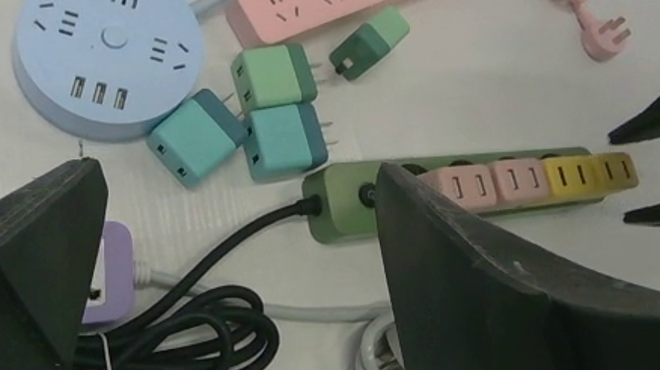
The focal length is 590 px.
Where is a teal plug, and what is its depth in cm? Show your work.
Pixel: (375, 39)
Endpoints: (338, 71), (401, 15)
Apparent size = sqrt((401 - 338)^2 + (71 - 15)^2) = 84 px
Physical size: about 6.0 cm
Depth = focal length * physical size / apparent size = 590 * 6.0 / 84 = 42.1 cm
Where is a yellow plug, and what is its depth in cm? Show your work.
Pixel: (573, 176)
Endpoints: (573, 156), (578, 198)
Apparent size = sqrt((578 - 573)^2 + (198 - 156)^2) = 42 px
Physical size: about 2.7 cm
Depth = focal length * physical size / apparent size = 590 * 2.7 / 42 = 37.9 cm
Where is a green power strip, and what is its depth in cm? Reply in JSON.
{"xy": [342, 187], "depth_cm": 36.2}
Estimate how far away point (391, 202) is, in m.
0.128
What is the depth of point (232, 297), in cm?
31.7
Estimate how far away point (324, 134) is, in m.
0.406
